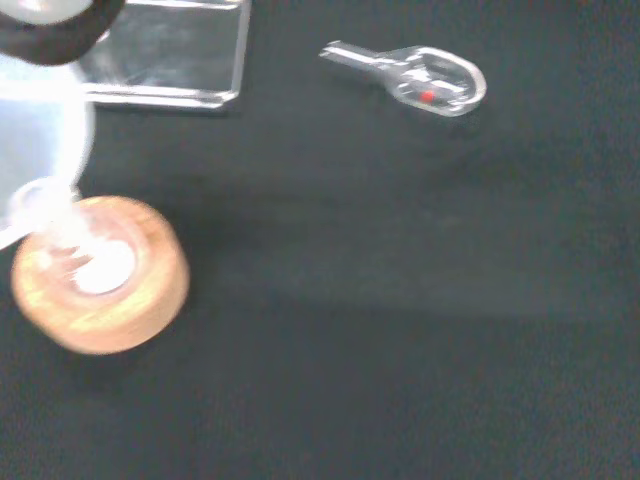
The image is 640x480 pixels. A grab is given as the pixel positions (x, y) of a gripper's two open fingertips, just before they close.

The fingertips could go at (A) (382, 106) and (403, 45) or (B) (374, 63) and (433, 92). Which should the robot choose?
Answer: A

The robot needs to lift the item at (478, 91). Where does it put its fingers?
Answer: [[383, 109], [417, 44]]

